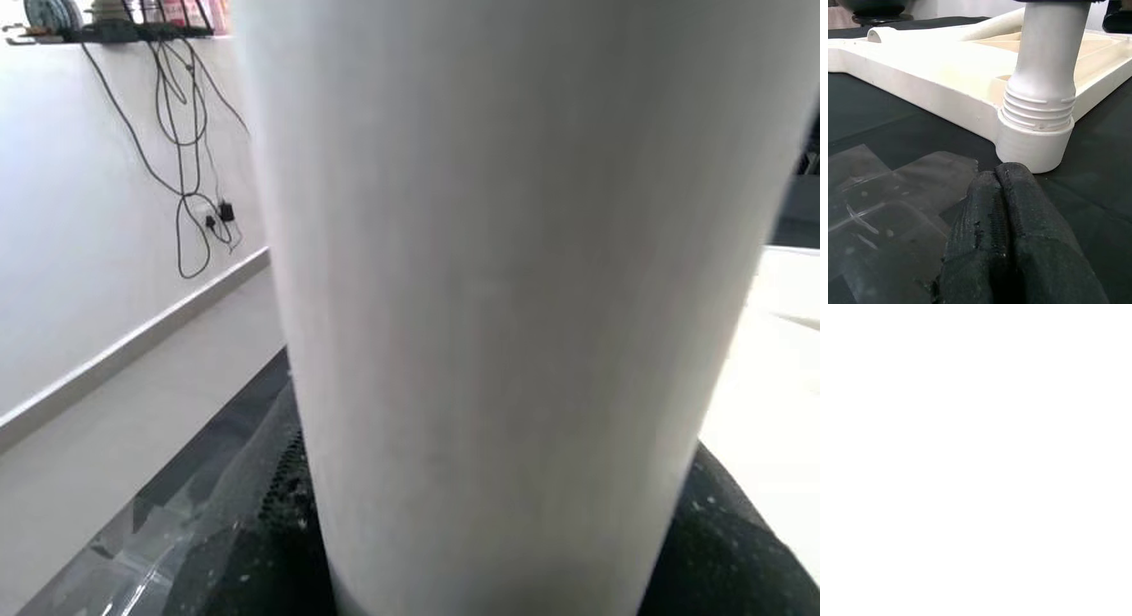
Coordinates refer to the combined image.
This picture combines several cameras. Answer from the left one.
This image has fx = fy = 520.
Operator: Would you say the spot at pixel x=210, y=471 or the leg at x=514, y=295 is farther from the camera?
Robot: The spot at pixel x=210, y=471
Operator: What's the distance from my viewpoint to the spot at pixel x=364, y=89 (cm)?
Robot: 3.9 cm
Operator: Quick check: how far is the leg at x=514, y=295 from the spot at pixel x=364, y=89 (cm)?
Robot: 2.0 cm
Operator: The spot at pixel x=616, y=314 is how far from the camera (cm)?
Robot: 4.4 cm
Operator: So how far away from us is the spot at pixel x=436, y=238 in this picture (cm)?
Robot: 4.2 cm
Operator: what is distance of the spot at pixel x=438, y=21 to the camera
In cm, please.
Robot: 3.7 cm
